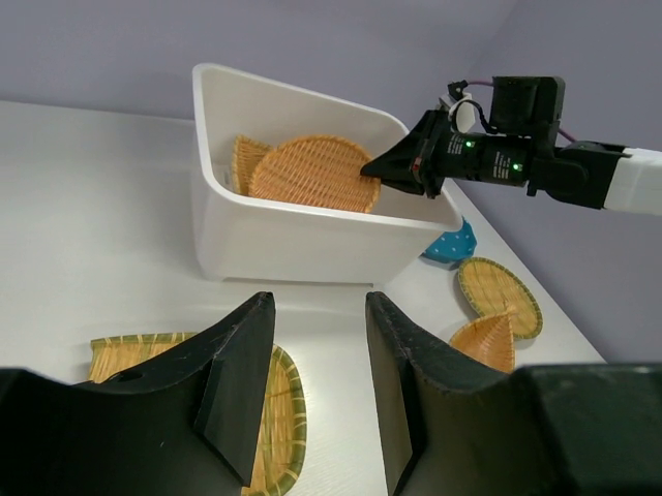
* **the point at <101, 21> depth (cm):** 54.9
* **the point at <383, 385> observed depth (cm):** 10.0
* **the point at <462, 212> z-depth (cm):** 91.7
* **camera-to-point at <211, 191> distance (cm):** 38.4
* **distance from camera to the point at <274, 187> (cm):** 56.1
